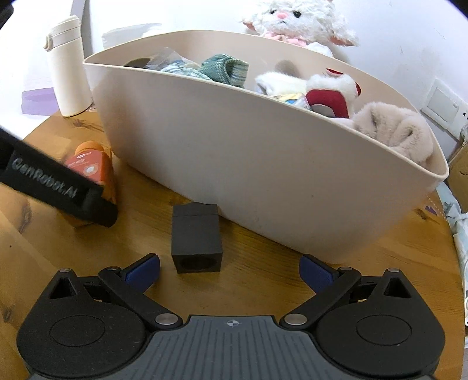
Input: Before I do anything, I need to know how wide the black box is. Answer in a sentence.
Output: It measures about 1.3in.
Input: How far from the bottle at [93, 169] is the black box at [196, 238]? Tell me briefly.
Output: Approximately 4.3in.
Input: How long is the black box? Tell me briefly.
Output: 2.0in end to end.
